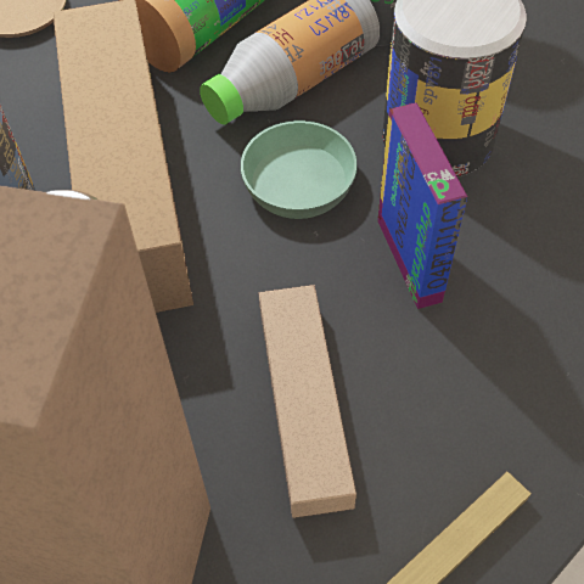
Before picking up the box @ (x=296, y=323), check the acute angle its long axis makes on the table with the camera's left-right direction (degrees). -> 81 degrees
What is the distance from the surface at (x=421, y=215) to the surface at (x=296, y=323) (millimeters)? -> 91 mm
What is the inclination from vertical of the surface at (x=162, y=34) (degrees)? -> 0 degrees
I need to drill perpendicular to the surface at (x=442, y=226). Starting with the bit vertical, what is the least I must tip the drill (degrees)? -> 90 degrees
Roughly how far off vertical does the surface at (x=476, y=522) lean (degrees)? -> 90 degrees
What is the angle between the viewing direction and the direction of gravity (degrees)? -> 33 degrees
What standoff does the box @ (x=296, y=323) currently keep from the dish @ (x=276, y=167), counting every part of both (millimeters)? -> 58 mm
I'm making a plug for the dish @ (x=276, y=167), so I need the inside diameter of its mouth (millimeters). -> 71 mm
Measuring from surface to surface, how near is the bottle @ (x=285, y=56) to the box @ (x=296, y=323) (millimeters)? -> 137 mm
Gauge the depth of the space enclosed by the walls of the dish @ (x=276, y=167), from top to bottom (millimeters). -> 16 mm
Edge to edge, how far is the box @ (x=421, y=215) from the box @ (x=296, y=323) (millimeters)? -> 57 mm
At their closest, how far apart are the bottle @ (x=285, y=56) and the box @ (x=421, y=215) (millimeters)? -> 105 mm
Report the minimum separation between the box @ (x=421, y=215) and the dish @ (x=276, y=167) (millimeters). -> 23 mm
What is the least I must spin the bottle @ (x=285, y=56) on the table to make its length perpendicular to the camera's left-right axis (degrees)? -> 50 degrees
